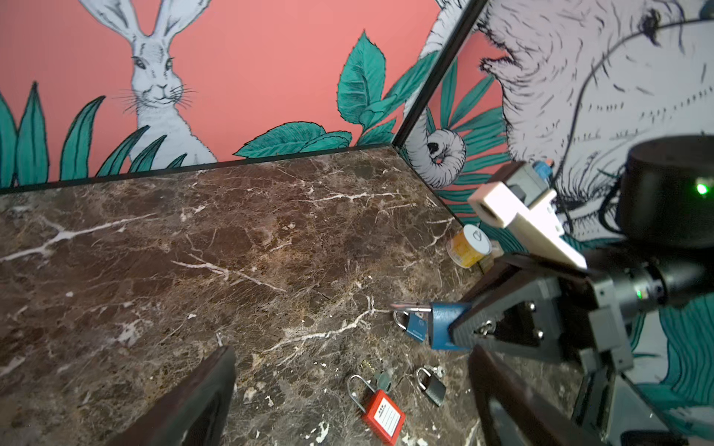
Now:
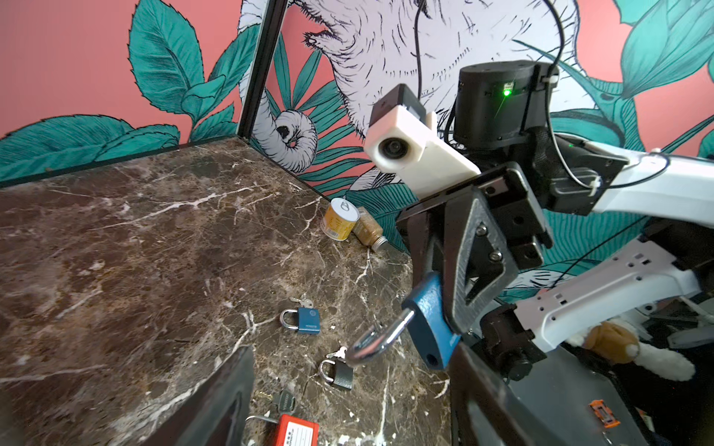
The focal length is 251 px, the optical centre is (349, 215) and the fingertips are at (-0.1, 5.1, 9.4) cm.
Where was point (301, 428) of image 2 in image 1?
[391, 408]
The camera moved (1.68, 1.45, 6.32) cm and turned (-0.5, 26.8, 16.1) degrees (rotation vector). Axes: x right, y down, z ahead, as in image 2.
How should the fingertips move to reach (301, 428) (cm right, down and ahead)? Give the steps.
Same point in image 1: (391, 408)
Lens distortion: small
Without the rotation = (391, 408) rotated by (0.5, -26.8, -16.1) degrees = (325, 399)
Shift in y = 399 - 428 = -29 px
Pixels from centre = 399 - 215 = 184 px
Depth = (focal length * move down - pixels from centre * move ahead) / shift = (251 * 1.45 - 184 * 6.32) / (-29) = (363.95 - 1162.88) / (-29) = -798.93 / (-29) = 27.5 cm
Right of the camera: about -5.3 cm
Down from the camera: about 21.9 cm
Offset = (right, down, depth) - fingertips = (-5.3, 21.9, 27.5) - (-0.1, 5.1, 9.4) = (-5.2, 16.8, 18.1) cm
Would closing now pinch that exact spot? no
